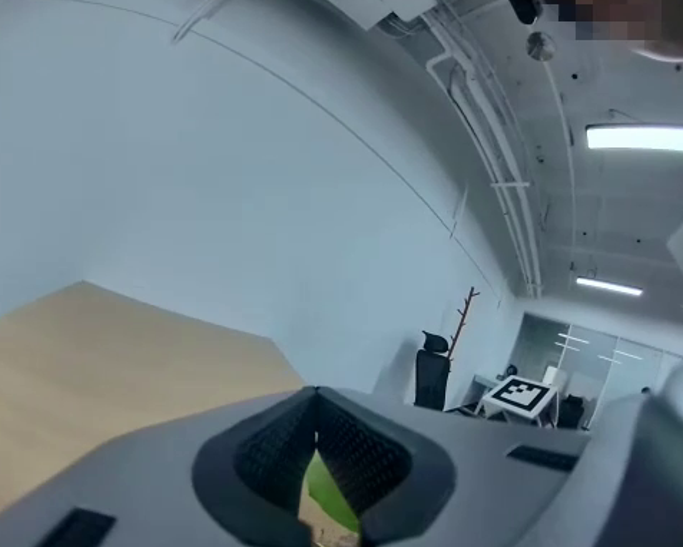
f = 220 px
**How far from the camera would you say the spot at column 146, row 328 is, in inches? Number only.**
21.8

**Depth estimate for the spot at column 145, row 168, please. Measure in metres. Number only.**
0.660

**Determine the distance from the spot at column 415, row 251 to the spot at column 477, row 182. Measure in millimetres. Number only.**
1509

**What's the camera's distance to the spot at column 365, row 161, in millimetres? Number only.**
1335

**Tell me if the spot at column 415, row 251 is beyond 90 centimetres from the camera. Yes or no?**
Yes.

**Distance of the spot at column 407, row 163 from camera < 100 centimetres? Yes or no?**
No.

